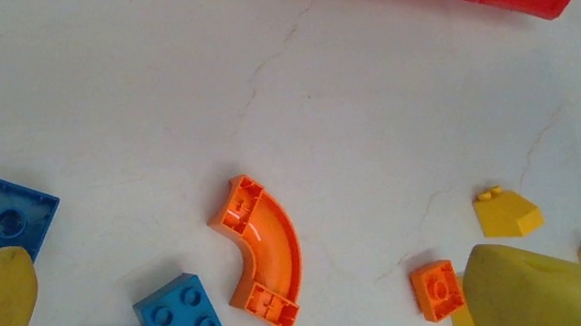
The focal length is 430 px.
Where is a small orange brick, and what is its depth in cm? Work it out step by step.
Position in the image: (434, 283)
Edges: (428, 265), (447, 316)
Size in pixels = sqrt((447 - 428)**2 + (316 - 265)**2) = 54 px
Actual size ~ 3.5 cm
Depth = focal length * actual size / size in pixels = 430 * 3.5 / 54 = 27.9 cm
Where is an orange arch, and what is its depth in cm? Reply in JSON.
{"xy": [252, 218], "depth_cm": 24.6}
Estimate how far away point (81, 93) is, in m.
0.235
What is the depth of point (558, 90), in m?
0.453
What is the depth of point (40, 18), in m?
0.236
